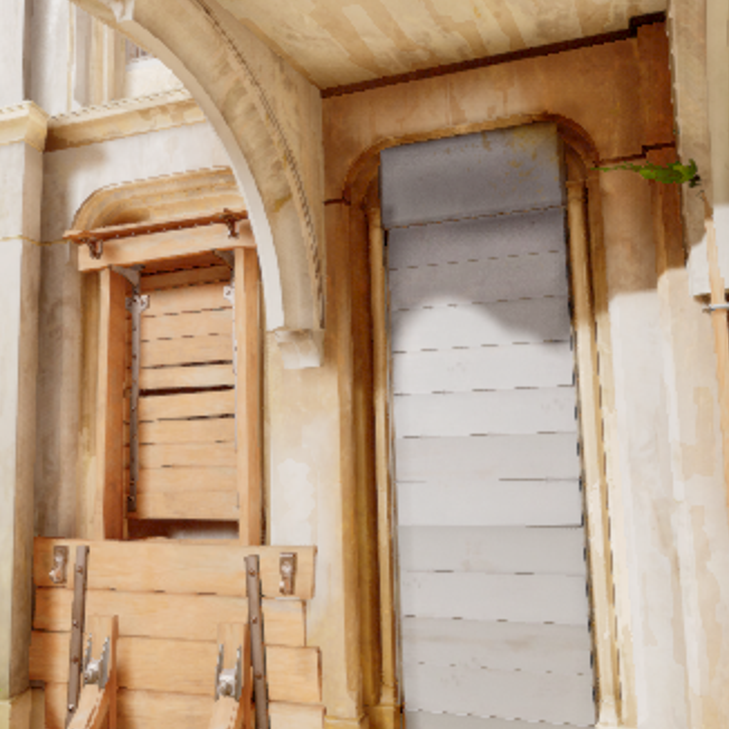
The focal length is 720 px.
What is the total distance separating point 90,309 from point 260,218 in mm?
2018

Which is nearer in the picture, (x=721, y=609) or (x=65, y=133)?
(x=721, y=609)

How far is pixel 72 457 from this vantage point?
5.58m

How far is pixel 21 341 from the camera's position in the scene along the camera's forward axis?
549cm

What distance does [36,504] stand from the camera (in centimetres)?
561

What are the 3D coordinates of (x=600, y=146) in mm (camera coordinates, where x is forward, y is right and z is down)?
(4013, 1395, -1285)

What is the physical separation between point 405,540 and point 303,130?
268 centimetres

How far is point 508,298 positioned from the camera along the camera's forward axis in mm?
4393

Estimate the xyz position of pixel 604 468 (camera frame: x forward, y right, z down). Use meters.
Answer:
(4.19, 1.46, 0.62)

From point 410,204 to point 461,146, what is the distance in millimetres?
496

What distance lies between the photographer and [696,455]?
3615mm

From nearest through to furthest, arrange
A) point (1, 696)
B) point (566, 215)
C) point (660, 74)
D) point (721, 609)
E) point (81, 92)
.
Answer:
point (721, 609) < point (660, 74) < point (566, 215) < point (1, 696) < point (81, 92)

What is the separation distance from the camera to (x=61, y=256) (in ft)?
18.6

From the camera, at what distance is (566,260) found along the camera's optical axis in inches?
166

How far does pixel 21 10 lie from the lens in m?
5.84

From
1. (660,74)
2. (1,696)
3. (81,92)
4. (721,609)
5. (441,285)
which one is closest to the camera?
(721,609)

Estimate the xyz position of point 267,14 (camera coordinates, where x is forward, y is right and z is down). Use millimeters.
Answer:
(3879, -510, -1908)

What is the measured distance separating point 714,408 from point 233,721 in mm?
3409

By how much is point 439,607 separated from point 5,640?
10.0ft

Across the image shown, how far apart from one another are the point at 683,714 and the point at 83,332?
475cm

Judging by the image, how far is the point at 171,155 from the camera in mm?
5301

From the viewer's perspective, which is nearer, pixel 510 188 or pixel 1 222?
pixel 510 188

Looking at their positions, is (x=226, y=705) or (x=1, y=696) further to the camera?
(x=1, y=696)
